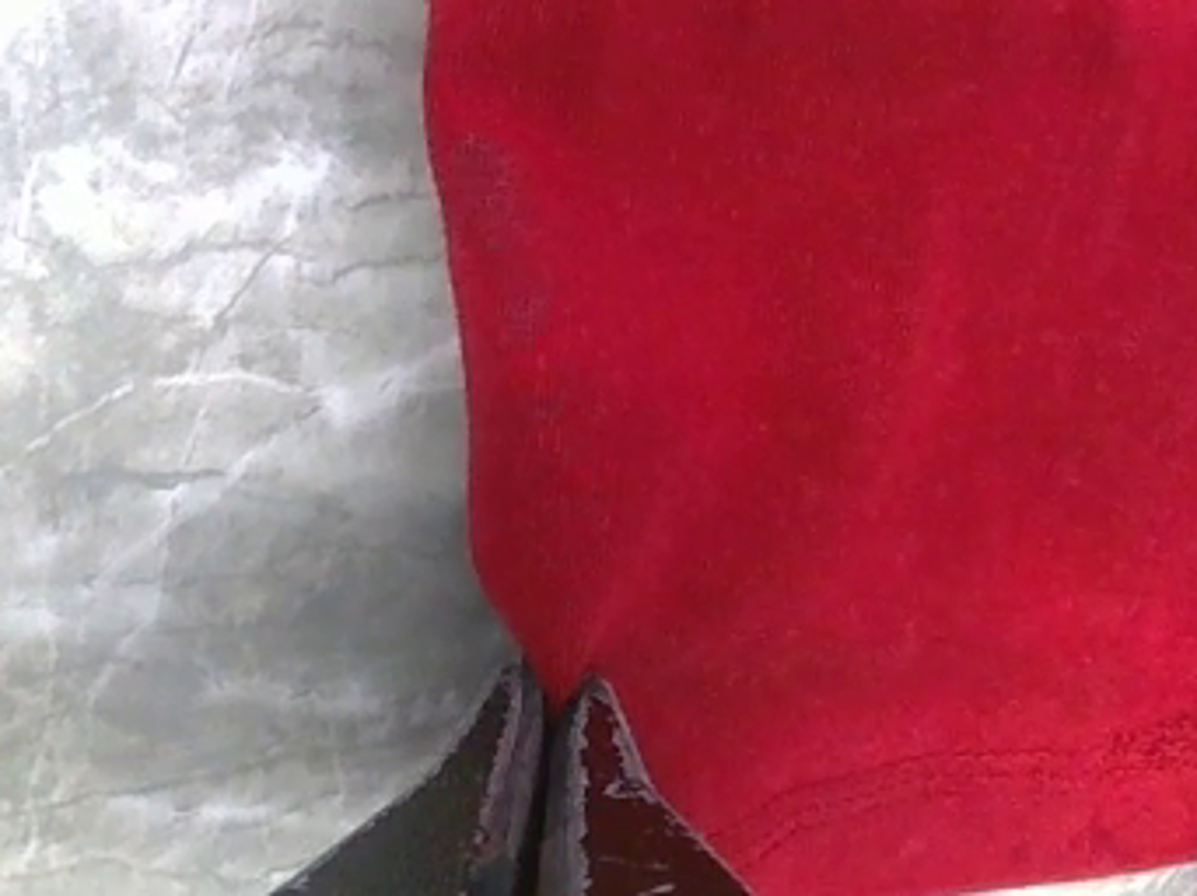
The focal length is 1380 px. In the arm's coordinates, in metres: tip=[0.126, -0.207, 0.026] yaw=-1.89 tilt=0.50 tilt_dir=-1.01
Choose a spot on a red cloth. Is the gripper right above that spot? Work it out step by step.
Red cloth: pixel (1090, 180)
Where the gripper would land: (527, 639)
Error right in the picture ≈ 0.066 m
Error up in the picture ≈ 0.050 m
Picture right, in the arm's axes = (cos(yaw), sin(yaw)) = (cos(-1.89), sin(-1.89)) = (-0.314, -0.949)
Picture up, in the arm's axes = (-sin(yaw), cos(yaw)) = (0.949, -0.314)
Move = error right × picture right + error up × picture up = 0.066 × (-0.314, -0.949) + 0.050 × (0.949, -0.314) = (0.027, -0.078) m
Target = tip + move = (0.126, -0.207) + (0.027, -0.078) = (0.153, -0.285) m
Distance to move = √(0.027² + (-0.078)²) = 0.083 m
Lined up (within 0.02 m)? 0.083 ≥ 0.02, so no
